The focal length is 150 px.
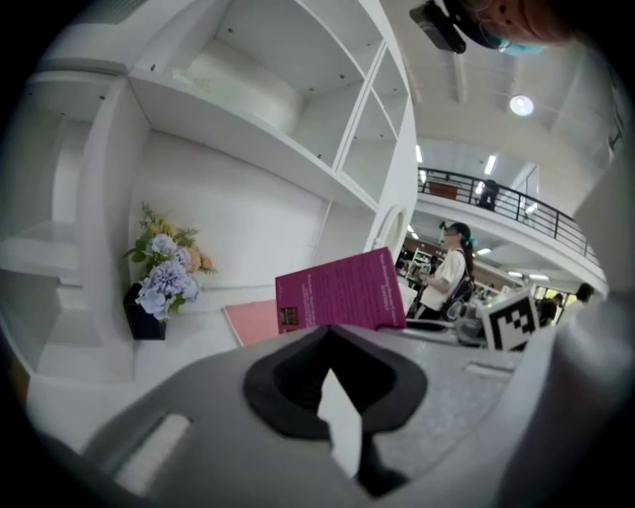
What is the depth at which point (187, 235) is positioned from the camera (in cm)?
33.2

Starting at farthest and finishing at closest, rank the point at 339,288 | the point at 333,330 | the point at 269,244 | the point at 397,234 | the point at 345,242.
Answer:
the point at 397,234 → the point at 345,242 → the point at 269,244 → the point at 339,288 → the point at 333,330

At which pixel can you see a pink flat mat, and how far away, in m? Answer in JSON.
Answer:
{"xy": [254, 319], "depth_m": 0.475}

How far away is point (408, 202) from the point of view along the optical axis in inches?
65.23

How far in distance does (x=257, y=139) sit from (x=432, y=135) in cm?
486.9

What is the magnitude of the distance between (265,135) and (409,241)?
5.77m

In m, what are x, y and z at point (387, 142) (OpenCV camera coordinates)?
(0.269, -0.457, 0.511)

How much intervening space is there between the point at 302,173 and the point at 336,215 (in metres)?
0.33

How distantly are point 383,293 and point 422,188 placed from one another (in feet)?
14.04

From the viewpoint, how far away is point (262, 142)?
0.768 feet

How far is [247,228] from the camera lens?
0.47 metres

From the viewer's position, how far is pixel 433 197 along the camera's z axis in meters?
2.96

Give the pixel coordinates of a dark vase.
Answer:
(147, 319)

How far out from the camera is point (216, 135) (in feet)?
0.74

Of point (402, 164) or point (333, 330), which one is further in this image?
point (402, 164)

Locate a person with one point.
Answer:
(448, 276)

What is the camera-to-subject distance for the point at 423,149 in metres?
3.15

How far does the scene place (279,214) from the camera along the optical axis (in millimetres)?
533

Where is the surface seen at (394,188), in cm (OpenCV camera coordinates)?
(62.2, -55.7, 116.8)

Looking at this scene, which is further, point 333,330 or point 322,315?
point 322,315
